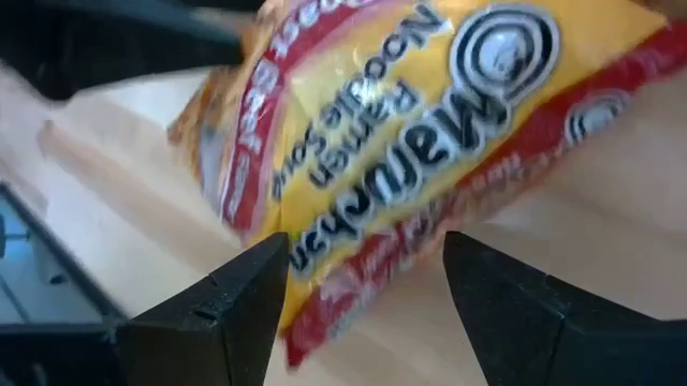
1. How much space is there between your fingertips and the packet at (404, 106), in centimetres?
around 4.5 cm
